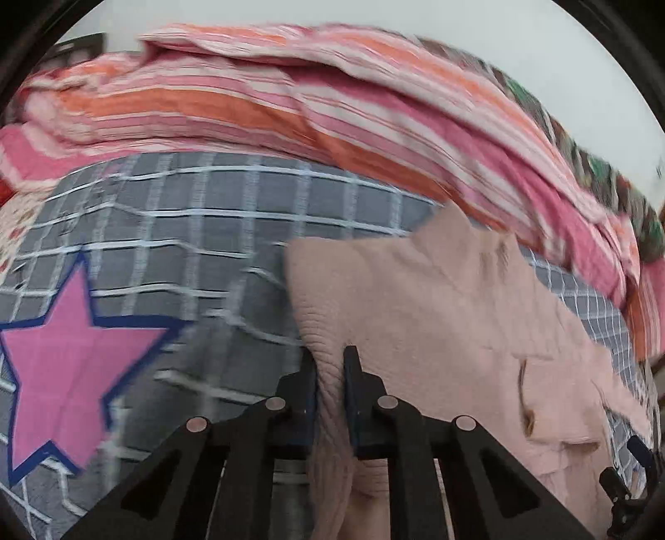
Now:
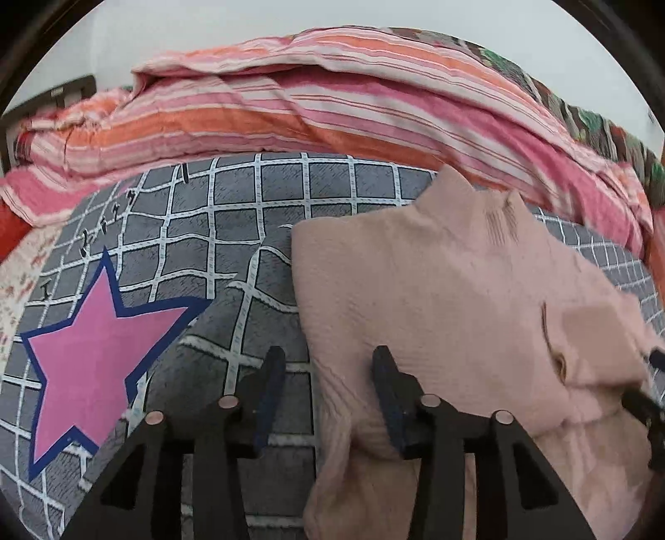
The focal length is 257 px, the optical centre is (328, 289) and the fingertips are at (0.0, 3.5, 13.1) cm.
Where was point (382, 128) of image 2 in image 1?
[391, 146]
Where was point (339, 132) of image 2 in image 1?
[345, 143]
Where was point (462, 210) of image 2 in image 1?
[457, 249]
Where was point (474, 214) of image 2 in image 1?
[468, 256]
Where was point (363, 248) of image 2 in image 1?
[356, 277]
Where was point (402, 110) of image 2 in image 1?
[415, 131]
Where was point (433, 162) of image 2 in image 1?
[436, 190]
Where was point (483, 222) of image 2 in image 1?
[476, 264]
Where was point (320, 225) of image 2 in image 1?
[314, 246]
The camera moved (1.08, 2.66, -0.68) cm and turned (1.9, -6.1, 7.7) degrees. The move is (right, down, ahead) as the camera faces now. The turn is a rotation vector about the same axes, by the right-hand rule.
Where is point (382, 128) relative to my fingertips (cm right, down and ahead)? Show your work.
Match in image 1: (391, 146)
Lens distortion: too large to triangulate
Estimated depth ≈ 23.9 cm
Right of the camera ≈ 6.0 cm
Down from the camera ≈ -17.8 cm
From the fingertips = (right, down, depth) - fingertips = (6.0, -17.8, 23.9) - (0.0, 3.5, 13.1) = (6.0, -21.3, 10.8) cm
Would closing now pinch that exact spot? no
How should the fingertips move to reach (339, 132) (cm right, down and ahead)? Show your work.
Match in image 1: (345, 143)
Lens distortion: too large to triangulate
Estimated depth ≈ 24.5 cm
Right of the camera ≈ 1.2 cm
Down from the camera ≈ -17.3 cm
From the fingertips = (right, down, depth) - fingertips = (1.2, -17.3, 24.5) - (0.0, 3.5, 13.1) = (1.2, -20.8, 11.4) cm
Would closing now pinch that exact spot? no
